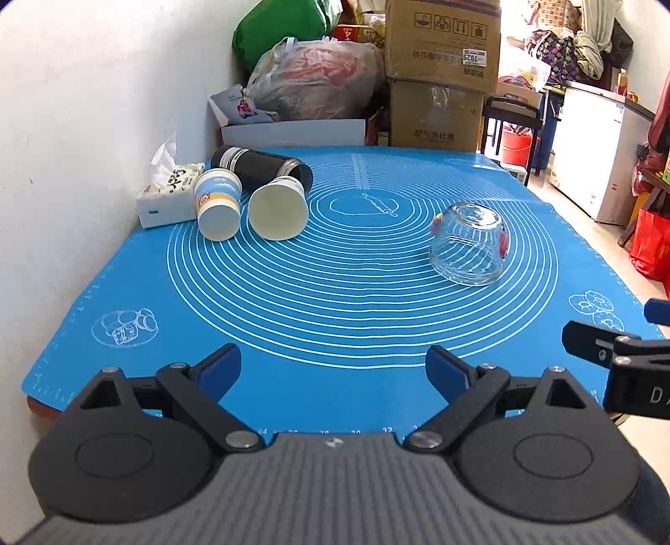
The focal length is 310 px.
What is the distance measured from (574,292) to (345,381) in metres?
0.269

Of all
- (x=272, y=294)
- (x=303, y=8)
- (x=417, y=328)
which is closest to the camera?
(x=417, y=328)

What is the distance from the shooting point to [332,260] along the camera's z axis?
326 mm

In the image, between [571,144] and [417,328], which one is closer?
[417,328]

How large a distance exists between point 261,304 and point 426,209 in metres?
0.274

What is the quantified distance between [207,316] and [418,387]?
0.186 metres

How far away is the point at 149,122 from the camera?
42.3cm

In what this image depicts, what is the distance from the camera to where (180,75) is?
1.600 feet

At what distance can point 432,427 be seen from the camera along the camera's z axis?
64 millimetres

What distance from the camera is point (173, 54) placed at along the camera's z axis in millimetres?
443

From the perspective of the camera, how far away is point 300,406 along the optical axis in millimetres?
192

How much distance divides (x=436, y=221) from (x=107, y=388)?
305 millimetres

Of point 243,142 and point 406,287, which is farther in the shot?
point 243,142

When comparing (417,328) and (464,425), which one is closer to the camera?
(464,425)

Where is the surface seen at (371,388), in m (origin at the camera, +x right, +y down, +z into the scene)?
(0.024, 0.078, 0.203)

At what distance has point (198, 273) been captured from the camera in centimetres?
31.0

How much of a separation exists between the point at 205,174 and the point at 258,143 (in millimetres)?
383

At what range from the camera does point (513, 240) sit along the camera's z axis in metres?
0.359

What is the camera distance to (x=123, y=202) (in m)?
0.385

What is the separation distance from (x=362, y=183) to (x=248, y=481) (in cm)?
49.7

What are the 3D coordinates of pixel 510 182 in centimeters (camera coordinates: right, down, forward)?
(34.9, -18.2, 53.9)

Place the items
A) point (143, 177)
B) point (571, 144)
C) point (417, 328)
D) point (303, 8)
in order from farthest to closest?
point (571, 144) → point (303, 8) → point (143, 177) → point (417, 328)

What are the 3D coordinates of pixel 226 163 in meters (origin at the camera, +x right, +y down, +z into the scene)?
(-0.180, -0.180, 0.469)
